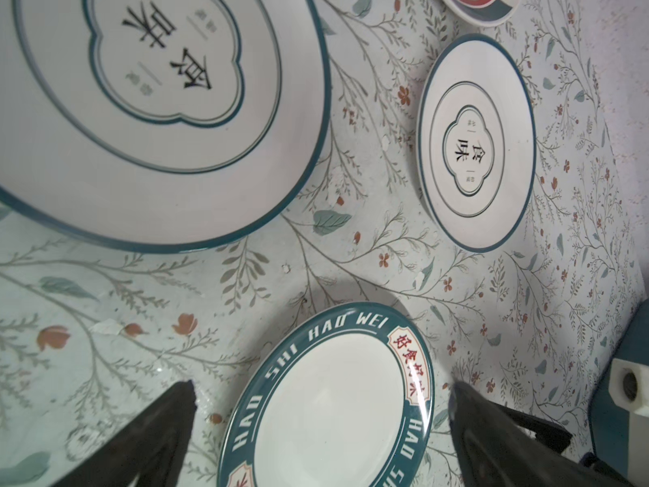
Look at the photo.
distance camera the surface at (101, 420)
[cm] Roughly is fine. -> 14 cm
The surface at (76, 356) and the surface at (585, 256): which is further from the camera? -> The surface at (585, 256)
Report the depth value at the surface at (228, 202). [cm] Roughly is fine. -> 15 cm
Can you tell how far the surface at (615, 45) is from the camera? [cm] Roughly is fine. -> 40 cm
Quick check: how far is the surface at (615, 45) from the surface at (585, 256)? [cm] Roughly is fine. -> 29 cm
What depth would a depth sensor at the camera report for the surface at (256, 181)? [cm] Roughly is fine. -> 16 cm
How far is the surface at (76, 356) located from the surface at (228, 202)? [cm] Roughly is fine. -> 10 cm
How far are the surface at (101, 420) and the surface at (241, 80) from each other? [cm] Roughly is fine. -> 19 cm
